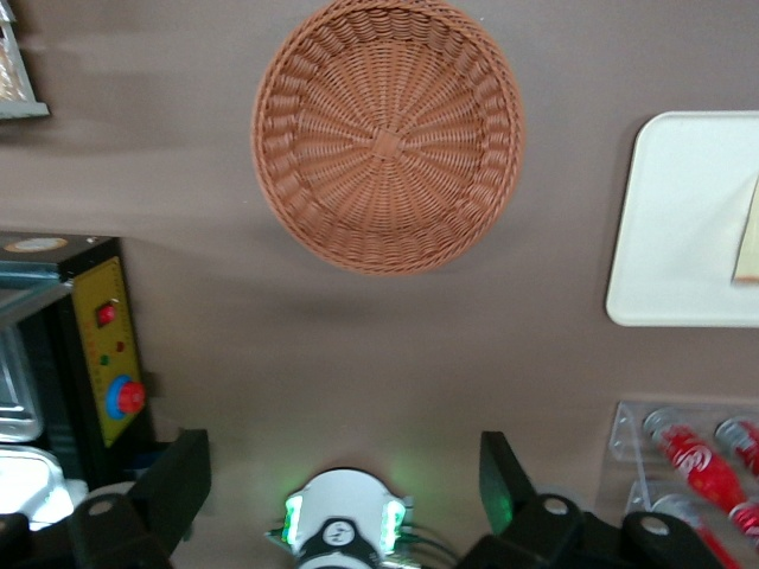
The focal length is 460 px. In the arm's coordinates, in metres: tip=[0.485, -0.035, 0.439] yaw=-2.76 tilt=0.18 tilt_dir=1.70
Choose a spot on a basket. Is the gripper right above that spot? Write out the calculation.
Basket: at (388, 135)
Where the gripper would land: (385, 217)
Offset right in the picture ≈ 0.004 m
Offset up in the picture ≈ 0.095 m
Picture right, in the arm's axes = (cos(yaw), sin(yaw)) = (cos(-2.76), sin(-2.76)) = (-0.928, -0.372)
Picture up, in the arm's axes = (-sin(yaw), cos(yaw)) = (0.372, -0.928)
Move = offset right × picture right + offset up × picture up = 0.004 × (-0.928, -0.372) + 0.095 × (0.372, -0.928) = (0.032, -0.090) m
New position = tip + move = (0.485, -0.035) + (0.032, -0.090) = (0.517, -0.125) m
Distance to move = √(0.032² + (-0.090)²) = 0.096 m
Lined up (within 0.02 m)? 0.096 ≥ 0.02, so no
